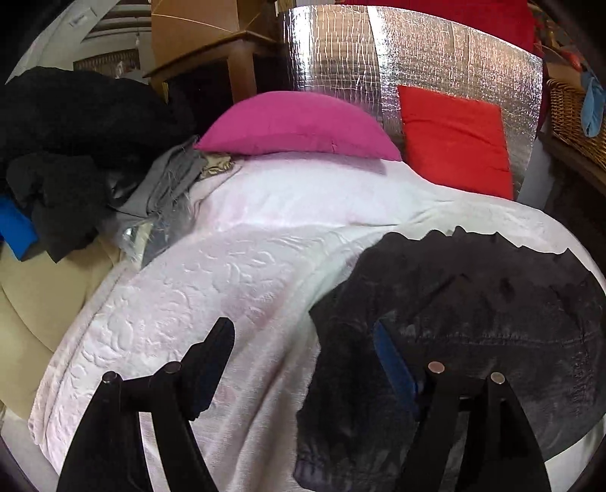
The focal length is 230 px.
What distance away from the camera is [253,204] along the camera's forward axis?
1.534ft

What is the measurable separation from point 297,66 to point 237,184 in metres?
0.603

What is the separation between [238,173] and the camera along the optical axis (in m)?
0.478

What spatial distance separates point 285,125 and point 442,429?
48.6 centimetres

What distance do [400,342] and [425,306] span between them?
0.132 meters

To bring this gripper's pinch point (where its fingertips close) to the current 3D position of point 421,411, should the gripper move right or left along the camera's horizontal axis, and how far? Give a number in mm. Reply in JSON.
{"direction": "right", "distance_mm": 38}

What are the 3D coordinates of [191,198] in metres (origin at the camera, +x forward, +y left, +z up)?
(0.467, 0.249, 0.139)

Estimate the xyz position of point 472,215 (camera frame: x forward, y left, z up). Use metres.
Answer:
(0.397, -0.367, 0.096)

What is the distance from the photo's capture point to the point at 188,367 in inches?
2.76

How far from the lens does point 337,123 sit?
1.288 ft

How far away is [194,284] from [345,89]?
2.688 ft

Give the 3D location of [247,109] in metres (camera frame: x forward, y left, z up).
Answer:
(0.430, 0.122, 0.336)

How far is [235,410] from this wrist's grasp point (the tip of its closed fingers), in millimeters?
130

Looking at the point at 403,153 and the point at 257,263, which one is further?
the point at 403,153

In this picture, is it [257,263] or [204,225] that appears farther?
[204,225]

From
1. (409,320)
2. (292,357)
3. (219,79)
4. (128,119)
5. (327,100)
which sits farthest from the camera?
(219,79)

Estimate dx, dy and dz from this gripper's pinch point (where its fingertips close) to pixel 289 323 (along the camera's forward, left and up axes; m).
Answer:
(0.126, 0.014, -0.037)

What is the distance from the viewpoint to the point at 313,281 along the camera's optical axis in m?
0.307

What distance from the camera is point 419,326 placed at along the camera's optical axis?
17.9 centimetres

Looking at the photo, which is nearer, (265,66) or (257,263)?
(257,263)

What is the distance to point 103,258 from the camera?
372 millimetres

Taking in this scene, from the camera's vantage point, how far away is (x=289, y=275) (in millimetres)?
317

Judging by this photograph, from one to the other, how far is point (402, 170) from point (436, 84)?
496 mm

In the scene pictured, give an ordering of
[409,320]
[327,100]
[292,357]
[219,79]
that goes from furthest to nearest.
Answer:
[219,79] → [327,100] → [292,357] → [409,320]

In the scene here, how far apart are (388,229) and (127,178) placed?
542 mm

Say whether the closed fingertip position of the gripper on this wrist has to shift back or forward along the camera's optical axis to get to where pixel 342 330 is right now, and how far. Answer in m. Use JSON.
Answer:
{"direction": "forward", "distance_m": 0.063}

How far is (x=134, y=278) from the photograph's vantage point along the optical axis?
0.359 metres
